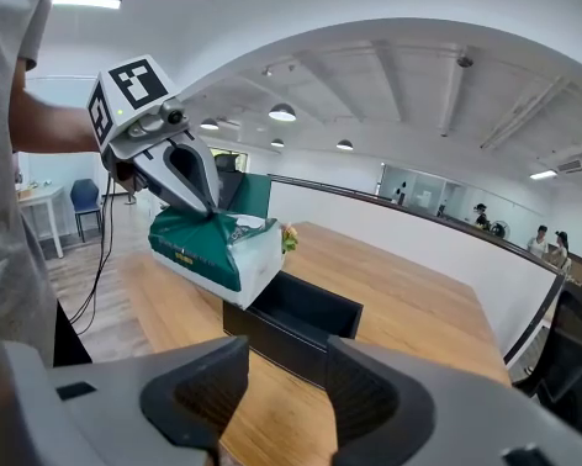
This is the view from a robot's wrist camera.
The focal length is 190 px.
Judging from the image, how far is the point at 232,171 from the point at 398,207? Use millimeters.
1373
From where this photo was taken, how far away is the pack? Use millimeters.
176
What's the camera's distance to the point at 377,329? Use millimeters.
375
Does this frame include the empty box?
yes
